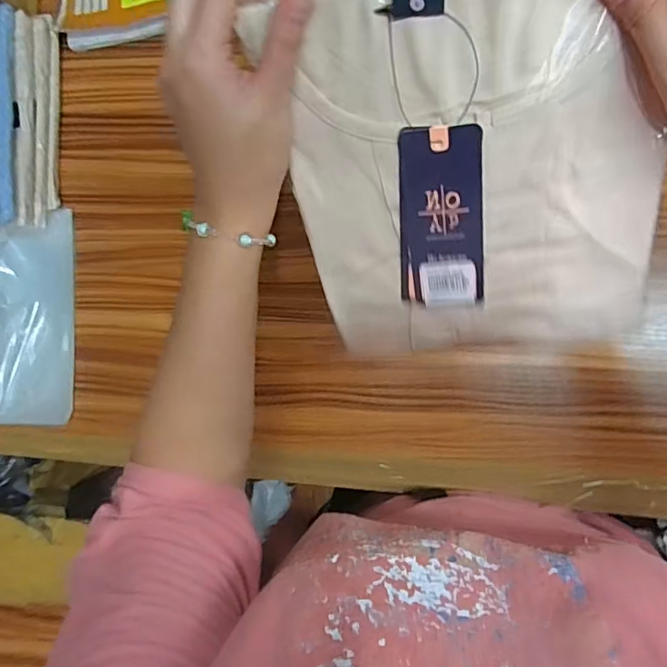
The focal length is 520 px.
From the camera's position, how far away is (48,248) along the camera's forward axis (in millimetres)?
577

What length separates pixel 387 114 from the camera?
27.7 centimetres

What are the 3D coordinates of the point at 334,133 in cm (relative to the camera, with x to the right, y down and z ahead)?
(0.1, -11.3, 29.3)

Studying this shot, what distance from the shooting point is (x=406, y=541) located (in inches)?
11.46

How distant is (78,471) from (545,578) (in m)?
0.56

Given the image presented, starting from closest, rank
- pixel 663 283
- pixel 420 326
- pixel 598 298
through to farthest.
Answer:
pixel 598 298 < pixel 420 326 < pixel 663 283

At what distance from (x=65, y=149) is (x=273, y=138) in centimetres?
40.7

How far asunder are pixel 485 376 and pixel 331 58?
1.090ft

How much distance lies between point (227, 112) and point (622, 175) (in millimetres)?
213

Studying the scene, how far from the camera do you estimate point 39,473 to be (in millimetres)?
630

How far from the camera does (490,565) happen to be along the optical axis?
0.917 feet

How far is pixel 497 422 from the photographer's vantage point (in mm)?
497

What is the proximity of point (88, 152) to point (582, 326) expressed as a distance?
53.9cm

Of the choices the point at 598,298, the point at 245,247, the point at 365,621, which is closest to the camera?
the point at 365,621

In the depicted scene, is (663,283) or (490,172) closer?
(490,172)

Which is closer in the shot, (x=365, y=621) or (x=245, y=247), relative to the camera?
(x=365, y=621)

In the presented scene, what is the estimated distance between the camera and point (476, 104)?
26.8 centimetres

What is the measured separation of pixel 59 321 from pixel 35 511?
0.676 ft

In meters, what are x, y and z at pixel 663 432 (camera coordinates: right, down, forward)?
(0.306, 0.091, 0.472)

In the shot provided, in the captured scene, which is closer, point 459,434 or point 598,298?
point 598,298

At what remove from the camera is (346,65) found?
268 millimetres

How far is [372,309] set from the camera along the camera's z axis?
0.37 metres

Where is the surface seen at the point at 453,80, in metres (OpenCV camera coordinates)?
(0.062, -0.129, 0.263)
